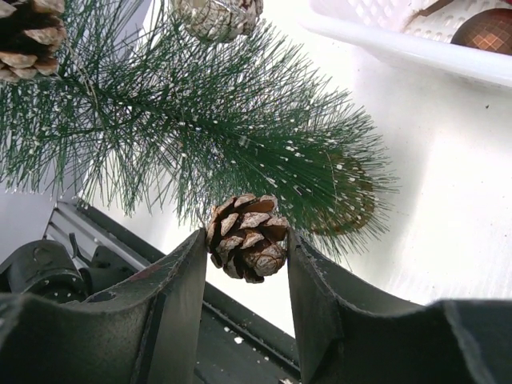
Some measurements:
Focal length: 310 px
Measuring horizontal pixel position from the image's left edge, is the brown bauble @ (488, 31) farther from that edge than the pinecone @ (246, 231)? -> Yes
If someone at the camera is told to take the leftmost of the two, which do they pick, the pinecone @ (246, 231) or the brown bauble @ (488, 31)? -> The pinecone
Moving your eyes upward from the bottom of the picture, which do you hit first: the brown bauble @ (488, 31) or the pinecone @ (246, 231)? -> The pinecone
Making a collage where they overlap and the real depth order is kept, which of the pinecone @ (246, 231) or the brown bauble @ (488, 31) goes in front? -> The pinecone
